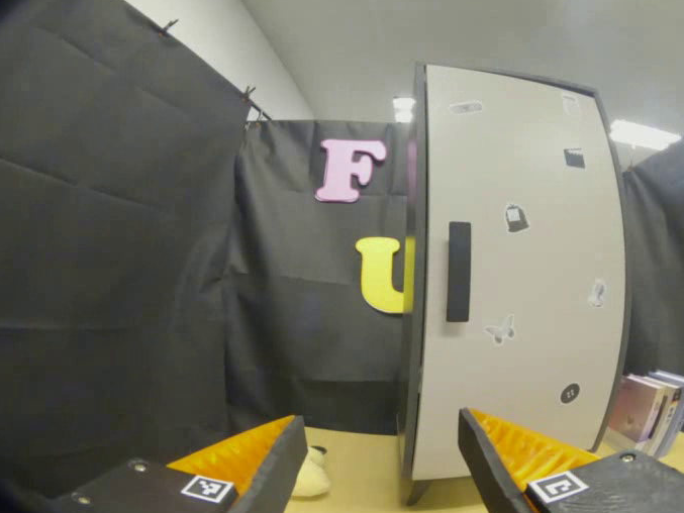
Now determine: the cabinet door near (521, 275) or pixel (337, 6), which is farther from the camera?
Pixel (337, 6).

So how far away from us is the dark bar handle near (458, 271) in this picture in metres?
0.50 meters.

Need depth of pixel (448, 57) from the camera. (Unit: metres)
2.44 meters.

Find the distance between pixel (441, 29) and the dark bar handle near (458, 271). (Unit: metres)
2.88 meters.

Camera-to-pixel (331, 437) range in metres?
0.88 meters.

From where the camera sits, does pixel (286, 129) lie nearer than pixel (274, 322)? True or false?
False.

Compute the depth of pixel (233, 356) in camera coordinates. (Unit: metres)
1.23 meters.

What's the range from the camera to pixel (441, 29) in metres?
2.09 meters.

